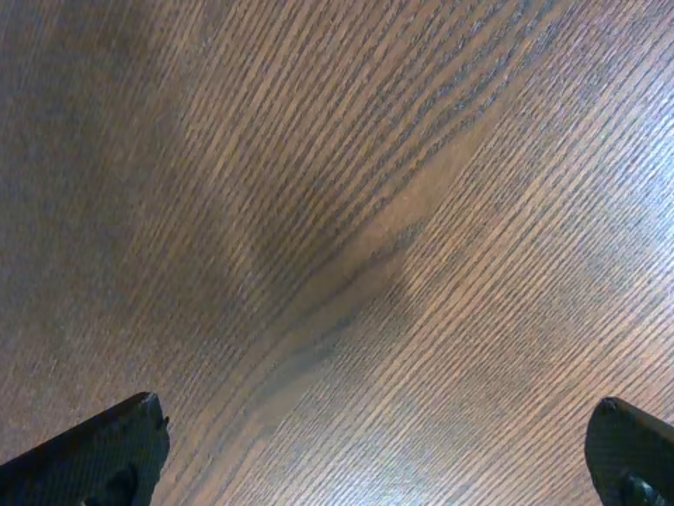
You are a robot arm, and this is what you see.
Next: depth of the surface at (225, 121) minus depth of the surface at (480, 79). about 2.2 cm
Depth to the surface at (252, 357), please. about 17.5 cm
Please determine whether the surface at (73, 481) is closer to the camera than the surface at (106, 368). True or false? true
In three-dimensional space, how far apart are the surface at (106, 368) and the surface at (480, 79)? about 17.9 cm
Measure the surface at (225, 121) to the surface at (73, 481), straight line. about 11.3 cm
So how far away from us is the surface at (80, 159) in this picture? about 16.9 cm
depth from camera for the surface at (567, 106) about 12.8 cm
